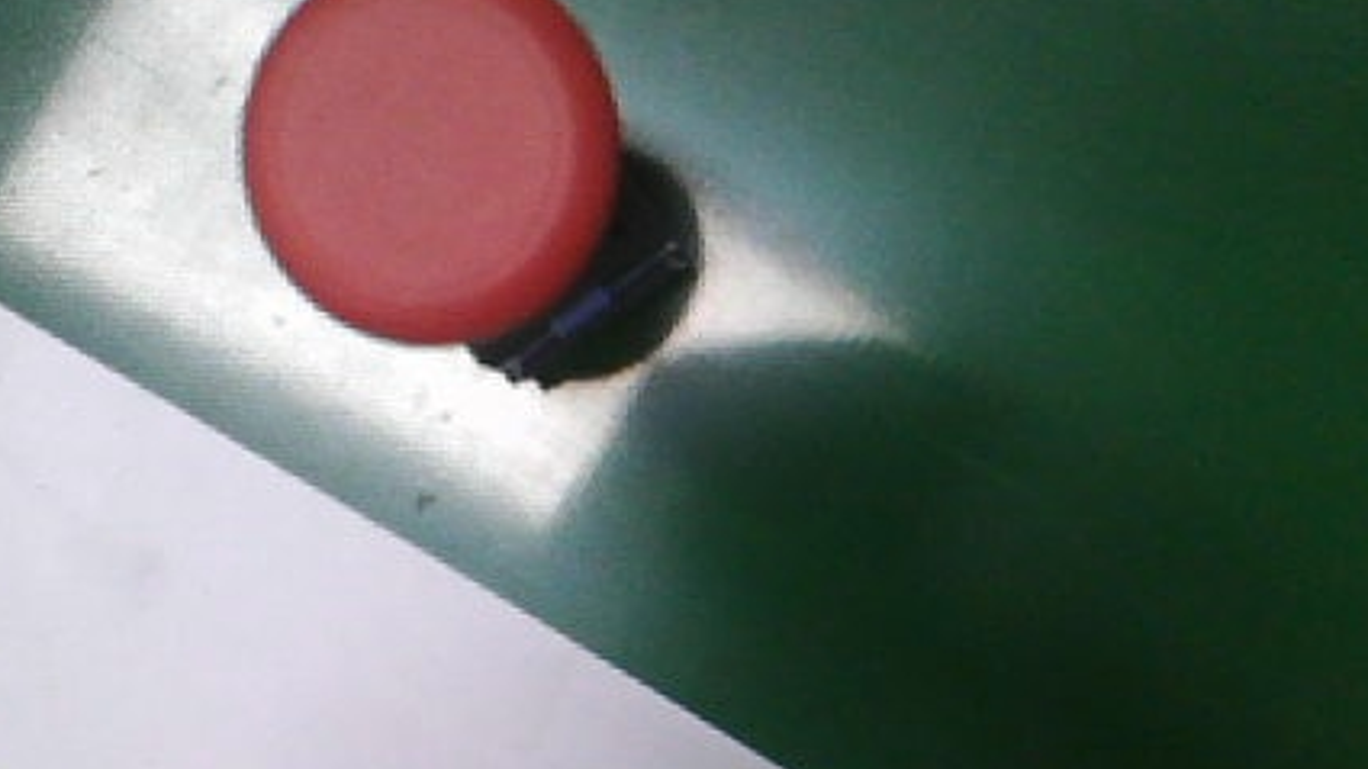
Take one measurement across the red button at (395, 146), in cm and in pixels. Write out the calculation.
Real size ≈ 2.5 cm
Opposite edges: (246, 146), (619, 146)
Size in the image = 619 - 246 = 373 px
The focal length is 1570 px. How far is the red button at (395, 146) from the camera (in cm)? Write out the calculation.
Depth = focal length · real size / size in the image = 1570 · 2.5 / 373 = 10.5 cm
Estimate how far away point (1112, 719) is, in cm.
21.8
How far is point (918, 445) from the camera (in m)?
0.218
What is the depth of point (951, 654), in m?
0.220
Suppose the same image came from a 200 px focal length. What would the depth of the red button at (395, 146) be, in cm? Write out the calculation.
Depth = focal length · real size / size in the image = 200 · 2.5 / 373 = 1.3 cm
